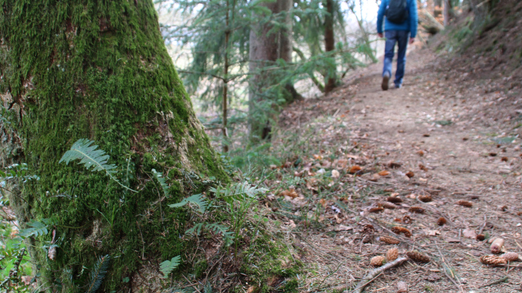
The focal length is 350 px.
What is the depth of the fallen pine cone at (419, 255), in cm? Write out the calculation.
Endpoints: (406, 252), (429, 261)
Physical size ≈ 15.2 cm
Size in the image = √((429 − 406)² + (261 − 252)²) = 25 px
Depth = focal length × physical size ÷ size in the image = 350 × 15.2 ÷ 25 = 212.8 cm
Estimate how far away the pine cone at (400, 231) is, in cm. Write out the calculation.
Endpoints: (391, 228), (411, 234)
Physical size ≈ 15.0 cm
Size in the image = √((411 − 391)² + (234 − 228)²) = 21 px
Depth = focal length × physical size ÷ size in the image = 350 × 15.0 ÷ 21 = 250.0 cm
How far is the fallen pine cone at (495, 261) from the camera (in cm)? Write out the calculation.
Endpoints: (480, 259), (507, 261)
Physical size ≈ 16.2 cm
Size in the image = √((507 − 480)² + (261 − 259)²) = 27 px
Depth = focal length × physical size ÷ size in the image = 350 × 16.2 ÷ 27 = 210.0 cm
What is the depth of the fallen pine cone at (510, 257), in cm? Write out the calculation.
Endpoints: (500, 257), (519, 254)
Physical size ≈ 11.3 cm
Size in the image = √((519 − 500)² + (257 − 254)²) = 19 px
Depth = focal length × physical size ÷ size in the image = 350 × 11.3 ÷ 19 = 208.2 cm
